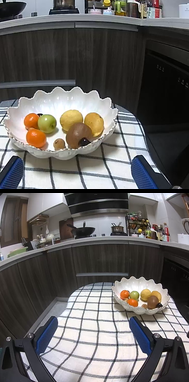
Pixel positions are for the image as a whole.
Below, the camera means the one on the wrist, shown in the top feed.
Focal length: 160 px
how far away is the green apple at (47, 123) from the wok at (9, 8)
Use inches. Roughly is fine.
Roughly 38 inches
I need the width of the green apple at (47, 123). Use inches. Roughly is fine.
Roughly 2 inches
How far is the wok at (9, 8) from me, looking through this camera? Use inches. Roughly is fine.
Roughly 33 inches
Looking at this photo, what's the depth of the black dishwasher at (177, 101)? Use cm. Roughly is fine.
Roughly 53 centimetres
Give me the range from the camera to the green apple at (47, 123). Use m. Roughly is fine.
Roughly 0.39 metres
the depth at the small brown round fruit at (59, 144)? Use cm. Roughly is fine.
Roughly 35 centimetres
